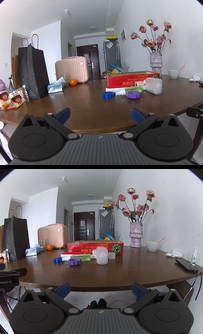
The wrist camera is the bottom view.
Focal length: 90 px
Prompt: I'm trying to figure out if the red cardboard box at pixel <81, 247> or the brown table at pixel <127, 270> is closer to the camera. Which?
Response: The brown table is the nearer one.

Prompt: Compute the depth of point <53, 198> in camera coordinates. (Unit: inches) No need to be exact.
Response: 95 inches.

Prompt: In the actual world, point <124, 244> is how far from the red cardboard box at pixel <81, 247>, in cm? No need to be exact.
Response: About 163 centimetres, straight-line.

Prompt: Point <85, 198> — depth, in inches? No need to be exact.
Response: The camera is 148 inches from point <85, 198>.

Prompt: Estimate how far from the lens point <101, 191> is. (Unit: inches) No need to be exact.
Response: 120 inches or so.

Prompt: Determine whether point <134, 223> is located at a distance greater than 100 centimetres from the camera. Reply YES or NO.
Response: NO

